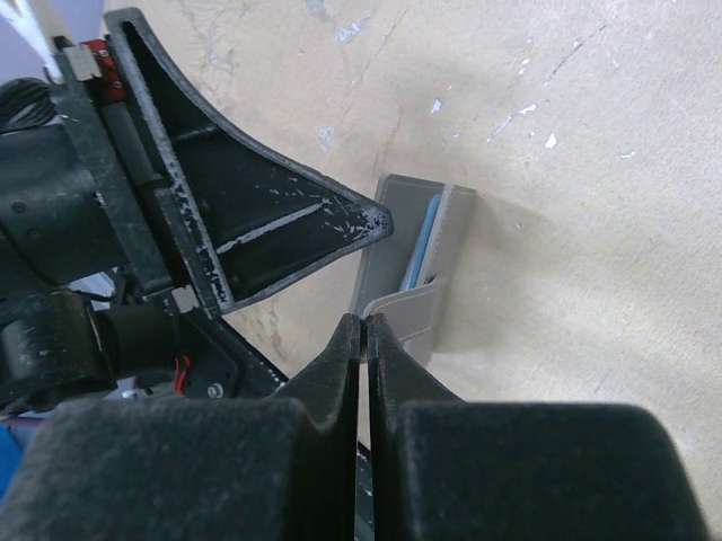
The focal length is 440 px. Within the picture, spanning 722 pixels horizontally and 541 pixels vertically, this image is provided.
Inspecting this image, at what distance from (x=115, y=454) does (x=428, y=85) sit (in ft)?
0.889

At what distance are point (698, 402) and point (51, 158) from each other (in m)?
0.284

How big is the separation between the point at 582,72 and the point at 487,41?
55 mm

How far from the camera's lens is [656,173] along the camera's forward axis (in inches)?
8.08

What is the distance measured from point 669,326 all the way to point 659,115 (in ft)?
0.324

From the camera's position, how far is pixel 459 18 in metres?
0.250

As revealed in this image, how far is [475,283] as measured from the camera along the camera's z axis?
0.259 metres

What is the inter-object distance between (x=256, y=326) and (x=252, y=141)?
23.2 cm

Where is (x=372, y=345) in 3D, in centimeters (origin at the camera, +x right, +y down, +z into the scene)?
(0.1, 1.8, 11.3)

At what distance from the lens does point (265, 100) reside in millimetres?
339

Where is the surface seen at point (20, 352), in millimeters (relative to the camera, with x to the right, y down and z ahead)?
(-232, 51, 292)

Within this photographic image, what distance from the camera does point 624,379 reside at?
8.66 inches

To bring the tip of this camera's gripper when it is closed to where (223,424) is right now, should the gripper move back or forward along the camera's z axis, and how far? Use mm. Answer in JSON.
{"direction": "back", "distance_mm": 116}

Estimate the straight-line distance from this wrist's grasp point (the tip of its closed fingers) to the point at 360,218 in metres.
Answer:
0.056

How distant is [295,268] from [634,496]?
0.157 m

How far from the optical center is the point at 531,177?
0.236 metres

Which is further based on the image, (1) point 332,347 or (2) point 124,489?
(1) point 332,347

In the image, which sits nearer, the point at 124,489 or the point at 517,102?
the point at 124,489

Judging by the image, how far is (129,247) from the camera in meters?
0.148

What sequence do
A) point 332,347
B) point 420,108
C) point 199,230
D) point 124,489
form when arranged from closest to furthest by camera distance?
1. point 124,489
2. point 332,347
3. point 199,230
4. point 420,108

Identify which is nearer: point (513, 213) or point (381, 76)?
point (513, 213)

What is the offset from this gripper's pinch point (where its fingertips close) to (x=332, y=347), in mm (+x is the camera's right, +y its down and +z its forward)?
(-8, 2, -39)

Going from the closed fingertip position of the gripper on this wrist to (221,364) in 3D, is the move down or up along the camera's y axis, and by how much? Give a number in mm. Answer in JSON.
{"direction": "down", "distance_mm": 60}

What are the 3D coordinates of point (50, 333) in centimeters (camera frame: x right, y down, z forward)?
(-22.2, 3.9, 30.5)

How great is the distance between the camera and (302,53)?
1.033ft

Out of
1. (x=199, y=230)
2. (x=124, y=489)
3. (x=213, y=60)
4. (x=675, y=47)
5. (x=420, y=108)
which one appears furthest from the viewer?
(x=213, y=60)

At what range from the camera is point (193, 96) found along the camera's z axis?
142mm
